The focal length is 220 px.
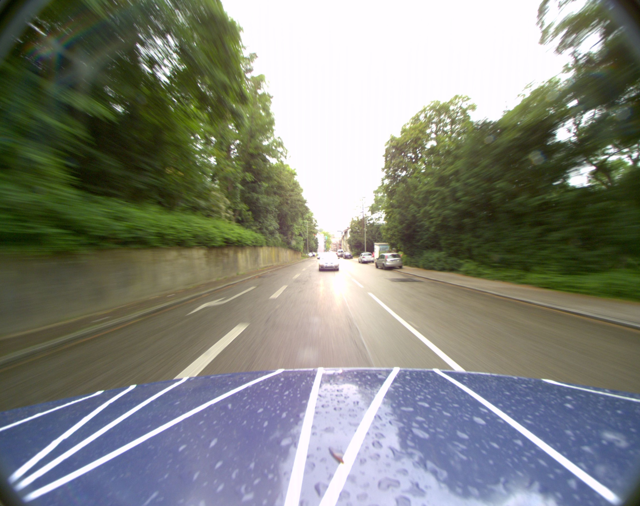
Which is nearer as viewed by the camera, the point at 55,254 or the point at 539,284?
the point at 55,254

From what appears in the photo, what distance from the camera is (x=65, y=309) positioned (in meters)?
5.39

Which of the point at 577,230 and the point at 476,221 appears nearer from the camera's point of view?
the point at 577,230

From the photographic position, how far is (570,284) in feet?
24.3

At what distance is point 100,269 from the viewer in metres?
6.33

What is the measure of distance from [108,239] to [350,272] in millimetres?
14261

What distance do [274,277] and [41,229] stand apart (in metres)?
11.1

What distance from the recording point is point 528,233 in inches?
347

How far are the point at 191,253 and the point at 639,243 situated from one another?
1512cm

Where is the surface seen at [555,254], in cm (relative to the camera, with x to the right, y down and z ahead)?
(822, -2, 787)

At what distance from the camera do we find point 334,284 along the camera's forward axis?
1124 centimetres

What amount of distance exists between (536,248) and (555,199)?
1.84m

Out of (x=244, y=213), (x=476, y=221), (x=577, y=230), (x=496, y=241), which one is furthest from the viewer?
(x=244, y=213)

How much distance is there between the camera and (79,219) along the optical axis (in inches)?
217

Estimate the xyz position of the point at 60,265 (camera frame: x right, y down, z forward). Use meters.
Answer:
(-6.23, 0.25, 5.37)

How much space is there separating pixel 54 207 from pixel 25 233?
0.97 meters

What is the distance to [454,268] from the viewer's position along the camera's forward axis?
47.4ft

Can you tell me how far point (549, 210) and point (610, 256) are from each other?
2225mm

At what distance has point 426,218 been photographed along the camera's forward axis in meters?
19.1

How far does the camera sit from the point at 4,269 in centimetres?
442

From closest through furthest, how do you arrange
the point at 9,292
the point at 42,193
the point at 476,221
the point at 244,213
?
the point at 9,292 → the point at 42,193 → the point at 476,221 → the point at 244,213

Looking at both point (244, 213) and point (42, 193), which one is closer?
point (42, 193)

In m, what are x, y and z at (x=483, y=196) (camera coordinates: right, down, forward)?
(6.91, -2.52, 9.56)
